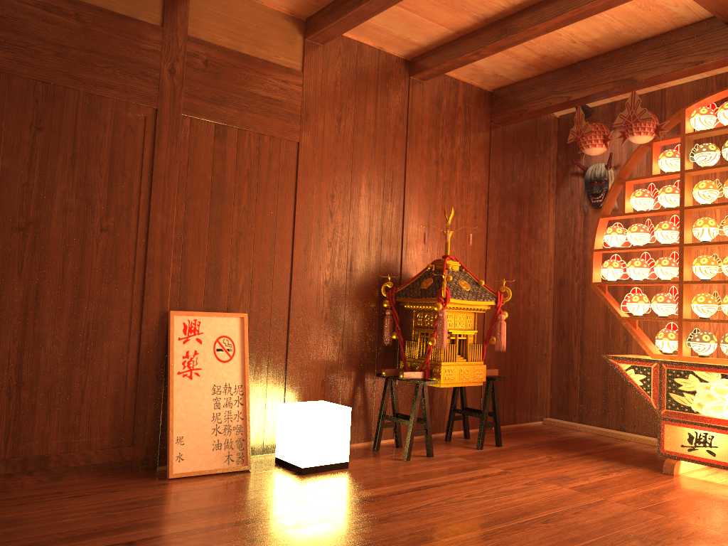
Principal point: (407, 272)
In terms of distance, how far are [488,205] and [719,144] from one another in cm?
160

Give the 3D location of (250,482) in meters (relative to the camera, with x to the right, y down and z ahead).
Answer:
(-0.74, 0.98, 2.95)

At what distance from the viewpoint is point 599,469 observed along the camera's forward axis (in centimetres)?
352

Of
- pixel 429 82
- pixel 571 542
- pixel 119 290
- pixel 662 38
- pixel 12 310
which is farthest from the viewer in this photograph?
pixel 429 82

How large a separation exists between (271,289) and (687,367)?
2363 mm

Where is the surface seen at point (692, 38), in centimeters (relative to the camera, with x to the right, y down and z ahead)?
(161, -133, 356)

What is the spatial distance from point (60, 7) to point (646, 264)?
345 cm

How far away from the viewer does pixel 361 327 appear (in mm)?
3916

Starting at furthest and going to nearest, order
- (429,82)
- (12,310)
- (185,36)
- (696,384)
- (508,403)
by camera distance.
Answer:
(508,403), (429,82), (696,384), (185,36), (12,310)

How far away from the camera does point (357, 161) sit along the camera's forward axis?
393 cm

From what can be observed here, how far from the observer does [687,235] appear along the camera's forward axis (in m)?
3.73

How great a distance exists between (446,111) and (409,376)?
193 cm

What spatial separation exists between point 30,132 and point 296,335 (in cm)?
164

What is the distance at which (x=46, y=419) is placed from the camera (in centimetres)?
281

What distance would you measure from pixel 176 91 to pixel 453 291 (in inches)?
73.0

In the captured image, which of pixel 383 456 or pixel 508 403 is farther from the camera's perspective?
pixel 508 403

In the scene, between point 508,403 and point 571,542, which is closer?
point 571,542

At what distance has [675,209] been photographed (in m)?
3.76

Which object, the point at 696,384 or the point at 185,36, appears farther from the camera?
the point at 696,384

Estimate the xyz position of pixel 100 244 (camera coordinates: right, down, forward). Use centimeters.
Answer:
(-145, -13, 297)

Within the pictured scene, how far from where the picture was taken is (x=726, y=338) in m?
3.47

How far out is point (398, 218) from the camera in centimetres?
413

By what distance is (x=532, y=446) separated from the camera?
407 cm
